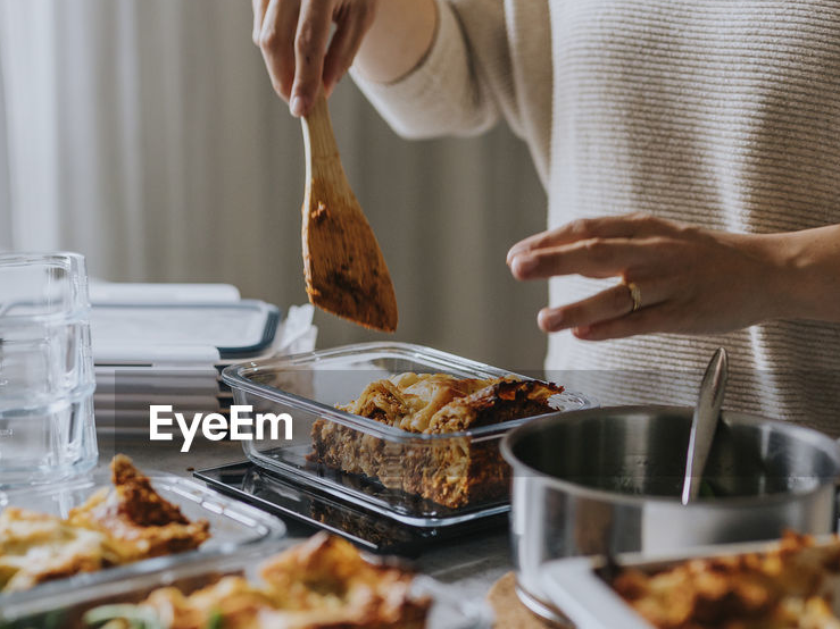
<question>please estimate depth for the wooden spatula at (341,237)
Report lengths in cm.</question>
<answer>About 127.4 centimeters</answer>
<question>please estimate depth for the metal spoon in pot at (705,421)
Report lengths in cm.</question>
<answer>About 108.3 centimeters</answer>
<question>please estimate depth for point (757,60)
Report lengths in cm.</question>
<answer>About 143.8 centimeters</answer>
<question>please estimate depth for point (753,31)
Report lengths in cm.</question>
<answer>About 143.9 centimeters</answer>
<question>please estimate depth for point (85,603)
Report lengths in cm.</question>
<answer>About 92.5 centimeters</answer>
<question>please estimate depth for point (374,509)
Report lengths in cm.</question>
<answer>About 118.9 centimeters</answer>
